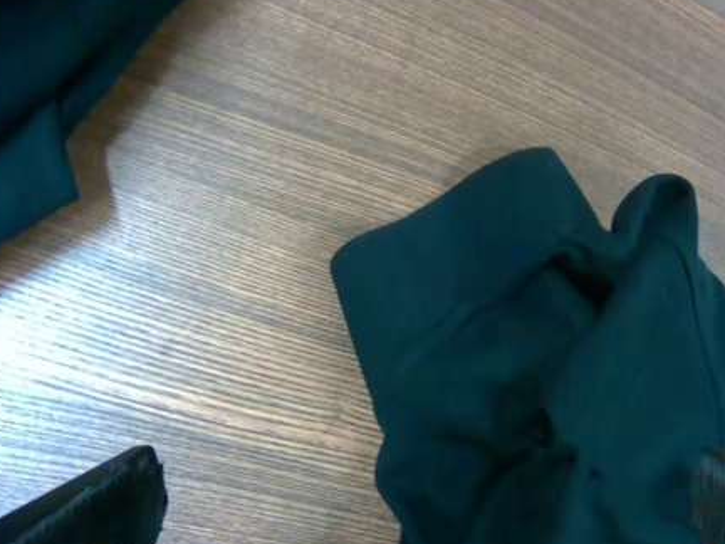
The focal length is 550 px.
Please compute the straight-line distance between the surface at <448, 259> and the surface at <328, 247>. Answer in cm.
5.8
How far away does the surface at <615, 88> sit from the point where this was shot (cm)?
33.8
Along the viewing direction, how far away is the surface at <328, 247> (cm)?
26.2
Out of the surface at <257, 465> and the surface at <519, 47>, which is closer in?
surface at <257, 465>
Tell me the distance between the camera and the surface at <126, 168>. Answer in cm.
24.9
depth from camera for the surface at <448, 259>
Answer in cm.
24.8
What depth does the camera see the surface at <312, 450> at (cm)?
23.7
